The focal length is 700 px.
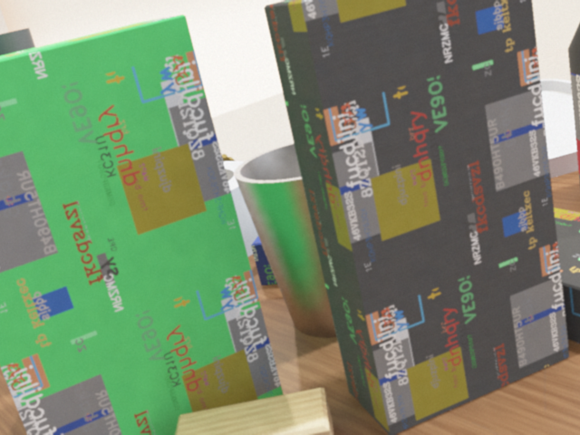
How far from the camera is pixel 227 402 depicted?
0.962 ft

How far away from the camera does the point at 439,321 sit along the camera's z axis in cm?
25.9

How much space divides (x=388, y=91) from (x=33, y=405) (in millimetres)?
171

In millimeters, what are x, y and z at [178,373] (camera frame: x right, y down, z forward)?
(-45, 63, 281)

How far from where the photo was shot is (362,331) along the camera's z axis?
255 millimetres

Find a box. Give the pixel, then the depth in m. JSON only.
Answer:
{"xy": [96, 228], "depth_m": 0.254}

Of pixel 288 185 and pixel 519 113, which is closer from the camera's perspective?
pixel 519 113

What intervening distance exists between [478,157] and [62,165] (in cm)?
14.6

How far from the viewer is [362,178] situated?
234mm

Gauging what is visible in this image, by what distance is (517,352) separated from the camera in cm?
27.6

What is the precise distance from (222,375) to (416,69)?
146mm

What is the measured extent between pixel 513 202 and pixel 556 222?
10.3 centimetres

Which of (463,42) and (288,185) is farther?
(288,185)

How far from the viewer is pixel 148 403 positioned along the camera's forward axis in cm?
27.7

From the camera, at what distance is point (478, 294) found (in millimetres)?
263

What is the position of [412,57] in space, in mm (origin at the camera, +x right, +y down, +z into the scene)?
(40, -52, 231)

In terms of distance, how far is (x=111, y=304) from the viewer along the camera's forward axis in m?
0.263
